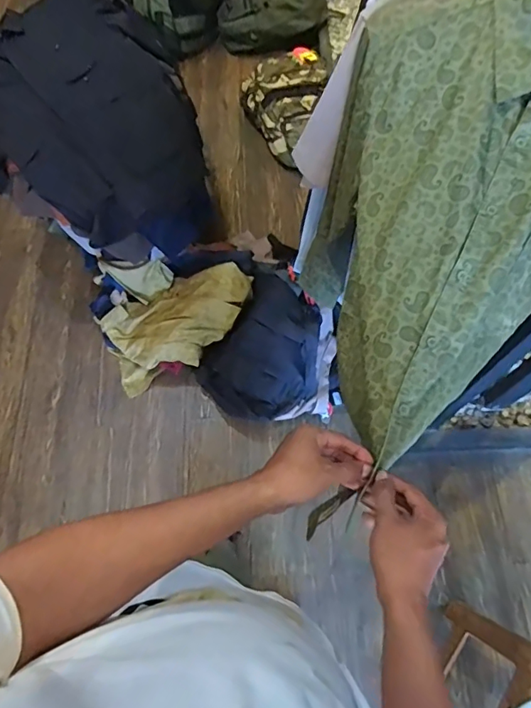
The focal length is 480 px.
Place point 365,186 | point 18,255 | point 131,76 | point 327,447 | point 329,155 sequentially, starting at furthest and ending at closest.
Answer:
point 18,255 > point 131,76 > point 329,155 > point 365,186 > point 327,447

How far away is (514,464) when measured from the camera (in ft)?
4.67

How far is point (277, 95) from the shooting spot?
1.73 metres

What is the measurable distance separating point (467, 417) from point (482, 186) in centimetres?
100.5

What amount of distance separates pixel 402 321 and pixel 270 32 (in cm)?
183.0

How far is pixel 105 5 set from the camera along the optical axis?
3.914ft

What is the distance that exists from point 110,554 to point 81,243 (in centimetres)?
102.3

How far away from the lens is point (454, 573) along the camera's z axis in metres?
1.32

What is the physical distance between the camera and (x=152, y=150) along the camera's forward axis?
1.15 m

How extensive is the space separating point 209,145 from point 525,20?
1489 millimetres

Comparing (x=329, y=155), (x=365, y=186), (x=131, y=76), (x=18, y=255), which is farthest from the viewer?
(x=18, y=255)

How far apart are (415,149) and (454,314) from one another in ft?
0.71

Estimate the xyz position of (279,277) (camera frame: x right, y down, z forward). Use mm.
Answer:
(42, -228, 1433)

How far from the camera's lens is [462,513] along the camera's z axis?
1380 mm

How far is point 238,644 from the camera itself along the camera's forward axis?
369mm

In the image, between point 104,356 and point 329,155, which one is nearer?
point 329,155

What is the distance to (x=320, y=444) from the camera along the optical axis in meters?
0.55

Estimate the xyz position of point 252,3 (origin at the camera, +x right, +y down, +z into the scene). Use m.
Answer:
(-0.051, -1.388, 1.915)

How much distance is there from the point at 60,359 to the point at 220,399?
1.797 ft

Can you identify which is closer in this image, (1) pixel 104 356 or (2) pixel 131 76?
(2) pixel 131 76

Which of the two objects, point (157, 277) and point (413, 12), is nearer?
point (413, 12)

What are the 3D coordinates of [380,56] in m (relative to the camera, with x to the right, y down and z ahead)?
(0.146, -0.376, 0.611)

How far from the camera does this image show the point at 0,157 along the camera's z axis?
1139 mm
